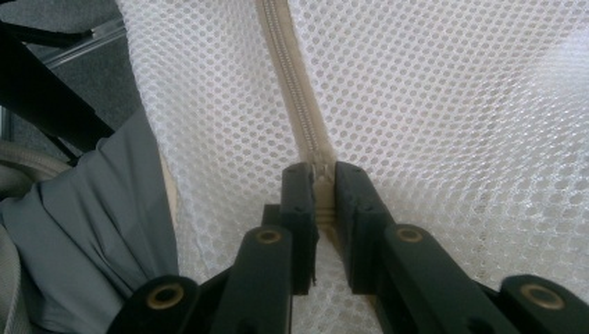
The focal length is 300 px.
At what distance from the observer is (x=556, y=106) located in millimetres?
119

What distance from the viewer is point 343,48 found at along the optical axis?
0.119m

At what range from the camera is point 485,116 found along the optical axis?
10.7 centimetres

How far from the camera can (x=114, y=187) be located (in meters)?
0.224

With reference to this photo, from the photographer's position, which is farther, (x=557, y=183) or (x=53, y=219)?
(x=53, y=219)

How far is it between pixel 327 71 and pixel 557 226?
3.97 inches

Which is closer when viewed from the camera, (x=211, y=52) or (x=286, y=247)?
(x=286, y=247)

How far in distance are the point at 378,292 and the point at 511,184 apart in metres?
0.079

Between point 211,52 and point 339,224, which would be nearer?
point 339,224

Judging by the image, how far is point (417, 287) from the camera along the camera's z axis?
0.172 feet

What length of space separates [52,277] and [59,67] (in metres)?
1.158

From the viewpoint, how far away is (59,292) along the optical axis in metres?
0.198

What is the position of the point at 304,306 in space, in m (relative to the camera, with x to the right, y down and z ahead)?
(0.003, 0.040, 0.087)

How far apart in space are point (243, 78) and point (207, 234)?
59 millimetres

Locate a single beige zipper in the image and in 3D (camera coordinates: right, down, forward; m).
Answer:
[292,77], at (-0.001, -0.033, 0.110)

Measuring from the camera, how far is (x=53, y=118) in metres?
0.330

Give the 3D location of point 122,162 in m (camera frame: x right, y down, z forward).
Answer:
(-0.130, -0.003, 0.229)

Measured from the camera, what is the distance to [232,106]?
0.359ft
